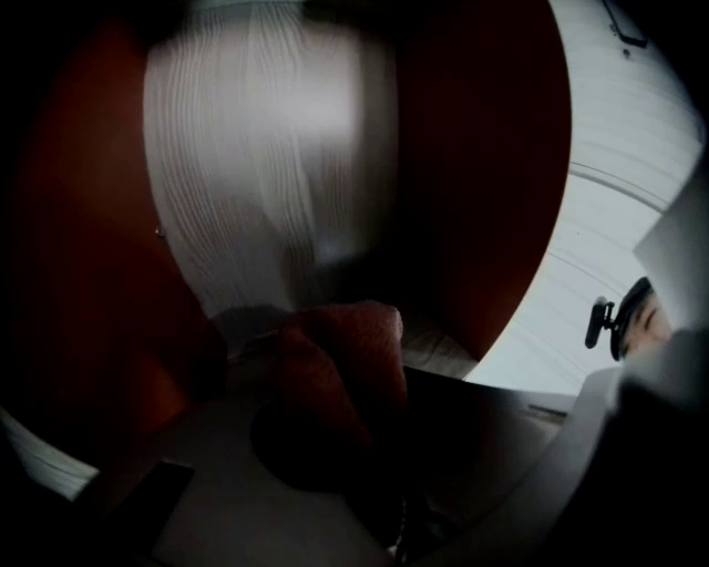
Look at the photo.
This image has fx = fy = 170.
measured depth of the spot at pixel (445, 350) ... 127 millimeters
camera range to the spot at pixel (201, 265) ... 106 millimeters
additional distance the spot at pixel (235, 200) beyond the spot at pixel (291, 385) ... 22 millimeters
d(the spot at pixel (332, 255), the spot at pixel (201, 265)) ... 115 millimeters
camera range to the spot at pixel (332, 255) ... 157 millimeters
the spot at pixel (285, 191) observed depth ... 112 millimeters
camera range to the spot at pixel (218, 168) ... 83 millimeters
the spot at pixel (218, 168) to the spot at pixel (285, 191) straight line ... 51 millimeters
